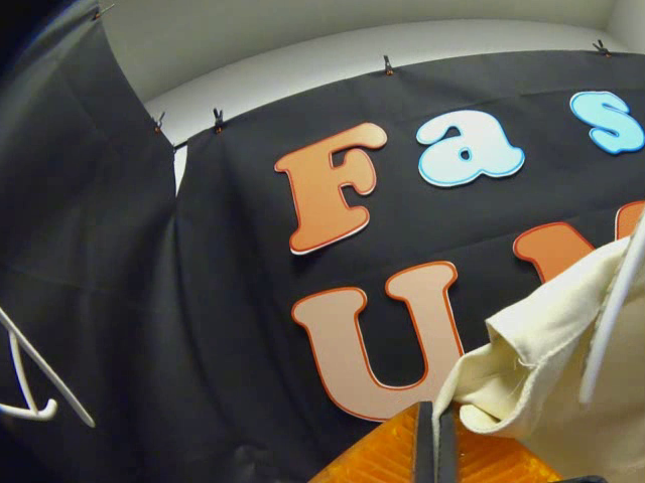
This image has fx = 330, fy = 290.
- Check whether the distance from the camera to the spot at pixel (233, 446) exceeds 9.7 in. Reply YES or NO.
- YES
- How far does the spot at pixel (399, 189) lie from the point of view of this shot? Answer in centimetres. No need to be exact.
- It's 63 cm away.
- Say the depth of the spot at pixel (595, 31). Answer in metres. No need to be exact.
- Estimated at 1.20 m.
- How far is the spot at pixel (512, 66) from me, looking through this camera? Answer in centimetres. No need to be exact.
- 67 cm or so.
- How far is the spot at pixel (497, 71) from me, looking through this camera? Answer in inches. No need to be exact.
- Maybe 27 in.
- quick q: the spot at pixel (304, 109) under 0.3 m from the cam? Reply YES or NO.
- NO
